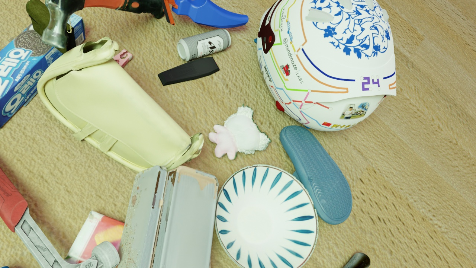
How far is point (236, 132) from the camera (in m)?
0.613
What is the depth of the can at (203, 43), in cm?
69.2
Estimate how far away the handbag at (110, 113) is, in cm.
51.1
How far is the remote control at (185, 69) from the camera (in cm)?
67.4
